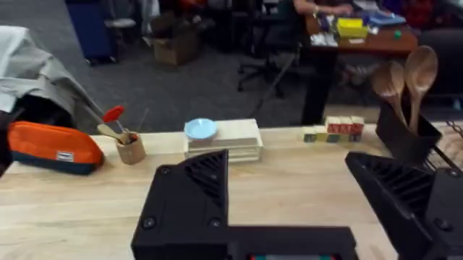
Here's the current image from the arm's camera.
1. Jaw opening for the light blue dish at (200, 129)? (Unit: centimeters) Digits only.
7.8
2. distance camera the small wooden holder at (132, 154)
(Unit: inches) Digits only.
24.8
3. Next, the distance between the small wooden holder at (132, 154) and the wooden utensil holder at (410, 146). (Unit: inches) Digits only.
24.2
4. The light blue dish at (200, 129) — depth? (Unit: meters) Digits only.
0.644
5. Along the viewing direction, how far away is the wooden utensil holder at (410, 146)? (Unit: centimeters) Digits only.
55.0
